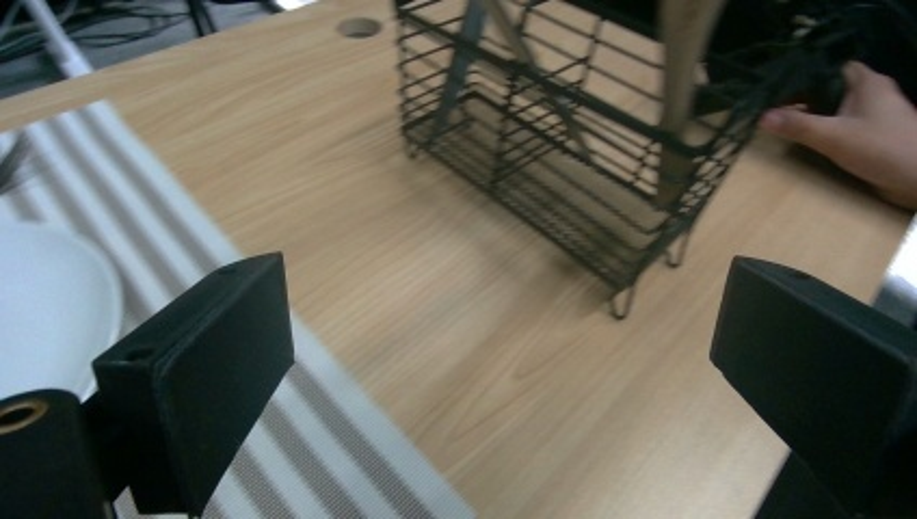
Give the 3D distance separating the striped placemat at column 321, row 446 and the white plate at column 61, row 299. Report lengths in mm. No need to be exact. 180 mm
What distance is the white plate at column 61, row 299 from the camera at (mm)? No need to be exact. 270 mm
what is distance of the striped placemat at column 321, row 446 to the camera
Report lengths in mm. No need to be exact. 234 mm
